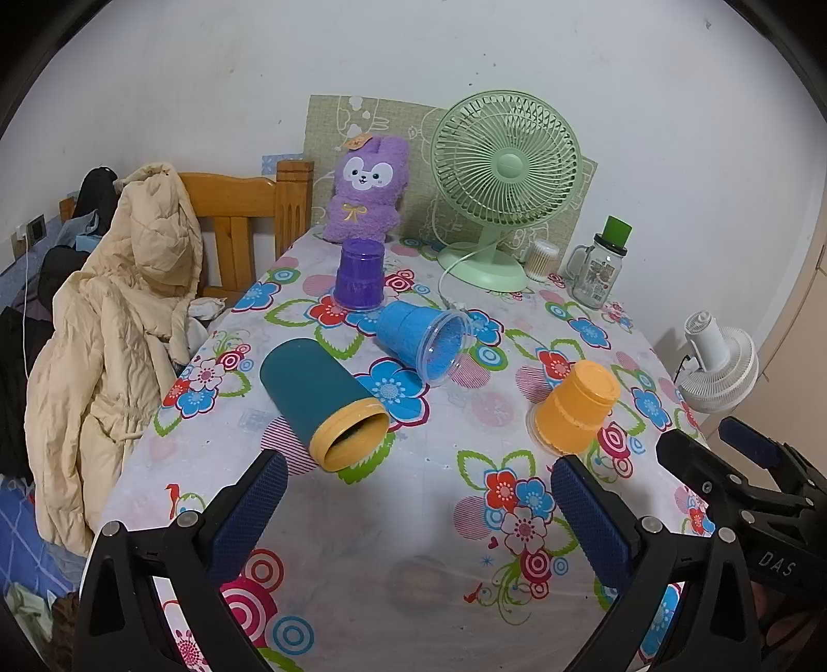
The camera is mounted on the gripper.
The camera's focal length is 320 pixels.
From the camera's view, which of left or right makes the statement 'the green desk fan lies to the ___ of the purple cup at <360, 274>' true?
right
Counting the green cap at <616, 232> and the purple plush, how many lie further left in the image than the purple plush: one or none?
none
If a vertical line is drawn on the image halfway between the purple plush and the orange cup at <576, 408>, is the orange cup at <576, 408> to its left or right?
right
To drag a cursor across this photo from the green cap at <616, 232> to the blue cup at <421, 338>, which way would you move the mouse, right or left?
left
